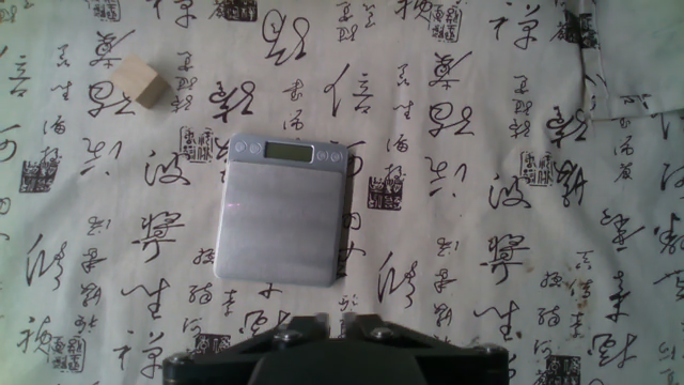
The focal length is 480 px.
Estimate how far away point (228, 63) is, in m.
0.44
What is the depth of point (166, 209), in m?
0.43
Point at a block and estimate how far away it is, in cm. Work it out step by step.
Position in the image: (136, 79)
Opposite edges: (128, 95), (150, 67)
Span in pixels = sqrt((150 - 128)^2 + (95 - 67)^2) = 36 px
Physical span: about 2.9 cm
Depth = focal length * physical span / span in pixels = 480 * 2.9 / 36 = 38.7 cm
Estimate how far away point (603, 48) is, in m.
0.45
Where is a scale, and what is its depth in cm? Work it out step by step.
Position in the image: (285, 172)
Opposite edges: (273, 281), (289, 140)
Span in pixels = sqrt((289 - 273)^2 + (281 - 140)^2) = 142 px
Physical span: about 12.4 cm
Depth = focal length * physical span / span in pixels = 480 * 12.4 / 142 = 41.9 cm
